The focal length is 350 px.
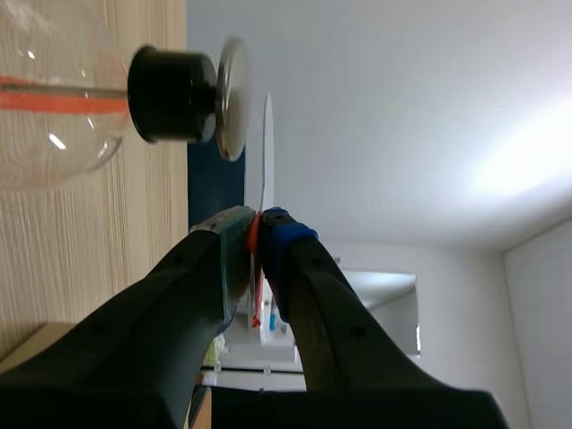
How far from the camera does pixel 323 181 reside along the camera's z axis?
1.874 meters

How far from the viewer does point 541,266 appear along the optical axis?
2.145 m

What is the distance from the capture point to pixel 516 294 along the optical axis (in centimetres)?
235.1

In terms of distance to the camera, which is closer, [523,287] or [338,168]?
[338,168]

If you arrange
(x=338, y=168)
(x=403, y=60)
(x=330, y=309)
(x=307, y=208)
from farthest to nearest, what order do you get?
(x=307, y=208)
(x=338, y=168)
(x=403, y=60)
(x=330, y=309)

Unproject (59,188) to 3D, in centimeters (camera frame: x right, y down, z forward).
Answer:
(-16.9, -1.9, 26.3)

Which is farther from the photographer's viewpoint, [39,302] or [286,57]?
[286,57]

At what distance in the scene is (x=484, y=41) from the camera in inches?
40.26

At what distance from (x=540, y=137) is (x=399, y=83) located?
669 mm

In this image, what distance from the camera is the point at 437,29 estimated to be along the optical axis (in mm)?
1000

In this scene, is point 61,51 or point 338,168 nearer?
point 61,51

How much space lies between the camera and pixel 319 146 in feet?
5.213

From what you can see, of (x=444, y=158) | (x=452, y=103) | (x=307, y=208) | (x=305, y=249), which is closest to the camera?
(x=305, y=249)

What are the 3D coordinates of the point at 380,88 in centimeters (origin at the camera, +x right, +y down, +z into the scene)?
(33.4, -44.7, 122.9)

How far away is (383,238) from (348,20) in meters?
1.753

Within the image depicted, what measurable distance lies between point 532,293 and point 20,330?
8.747 feet

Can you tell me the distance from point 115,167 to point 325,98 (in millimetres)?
1082

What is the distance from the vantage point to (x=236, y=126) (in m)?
0.146

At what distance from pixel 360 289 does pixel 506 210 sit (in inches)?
48.43

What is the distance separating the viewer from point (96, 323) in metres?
0.065

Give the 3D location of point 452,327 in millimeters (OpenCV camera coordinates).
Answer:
(1151, 781, 2397)

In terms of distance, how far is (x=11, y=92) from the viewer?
0.708 ft

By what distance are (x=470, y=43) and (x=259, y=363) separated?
2042mm
